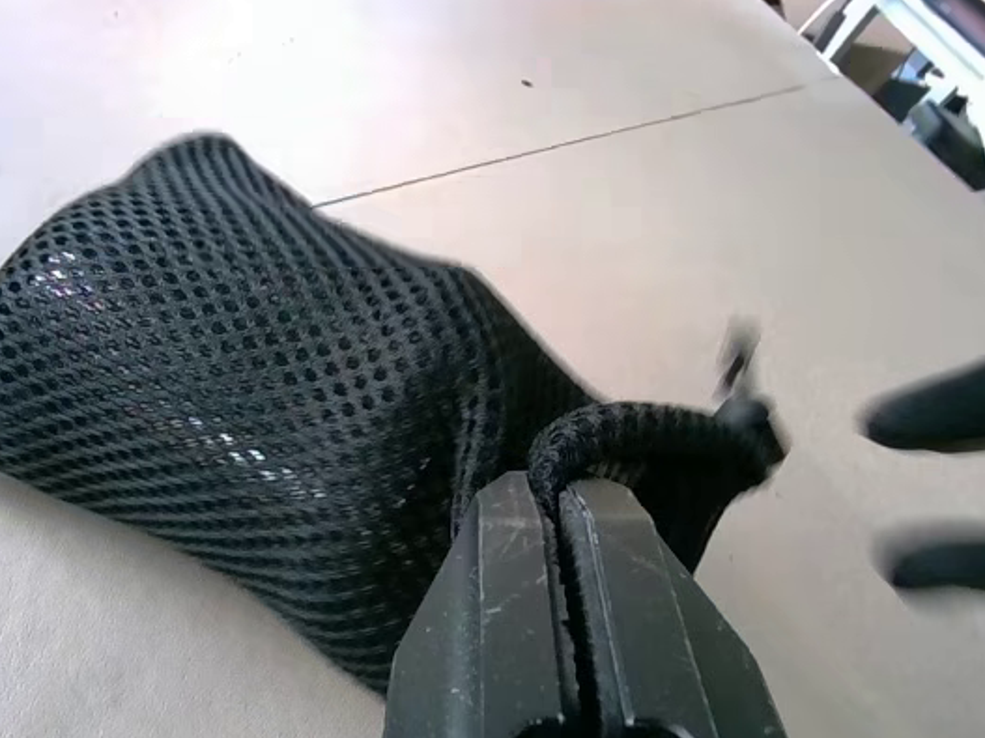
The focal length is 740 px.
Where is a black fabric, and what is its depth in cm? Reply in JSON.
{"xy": [288, 395], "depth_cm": 12.5}
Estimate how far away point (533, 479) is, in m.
0.098
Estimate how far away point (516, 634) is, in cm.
6.3
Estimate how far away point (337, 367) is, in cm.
12.5
